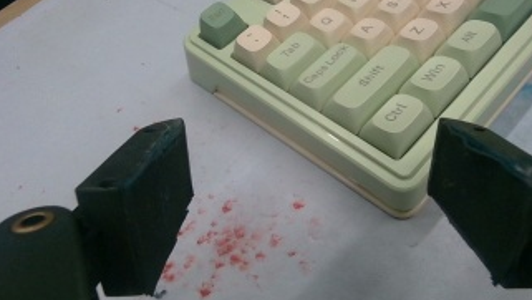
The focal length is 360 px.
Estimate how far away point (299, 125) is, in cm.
14.7
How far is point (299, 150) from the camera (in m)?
0.163
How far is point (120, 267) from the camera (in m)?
0.076
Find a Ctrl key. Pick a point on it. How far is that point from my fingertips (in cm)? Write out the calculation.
Where the fingertips would meet: pixel (308, 150), depth ≈ 10.8 cm
Ctrl key: pixel (401, 120), depth ≈ 12.7 cm
Forward = object depth − fingertip depth = 12.7 − 10.8 = 1.9 cm
Right of the fingertips ≈ 3.4 cm
Down from the fingertips ≈ -1.2 cm
Total distance = √(forward² + right² + down²) = √(1.9² + 3.4² + (-1.2)²) = 4.1 cm
